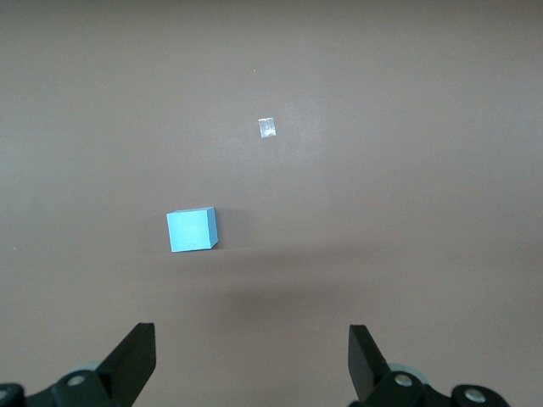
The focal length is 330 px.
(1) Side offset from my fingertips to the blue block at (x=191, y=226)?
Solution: Left 11.5 cm.
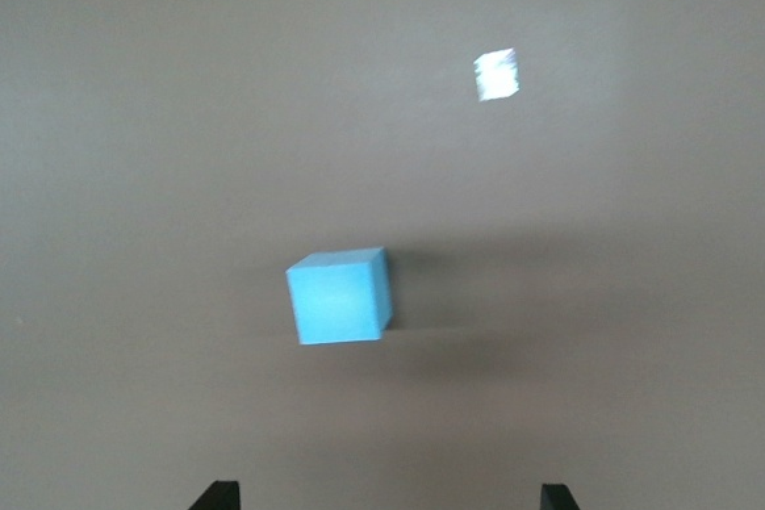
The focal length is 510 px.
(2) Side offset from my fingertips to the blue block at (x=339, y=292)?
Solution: Left 5.3 cm.
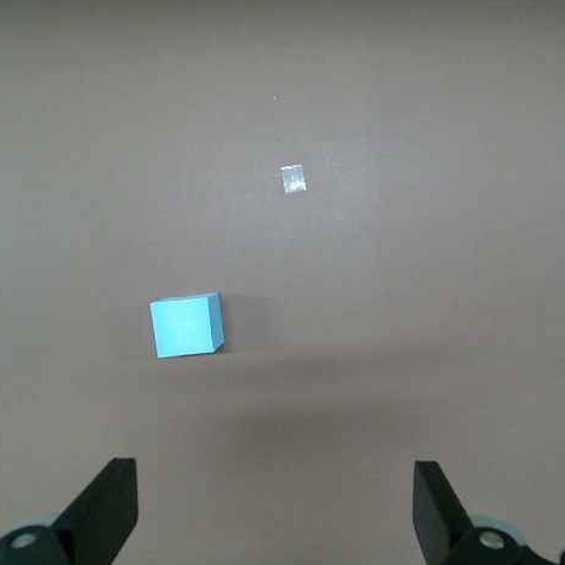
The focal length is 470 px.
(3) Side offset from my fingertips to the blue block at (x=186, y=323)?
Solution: Left 11.7 cm.
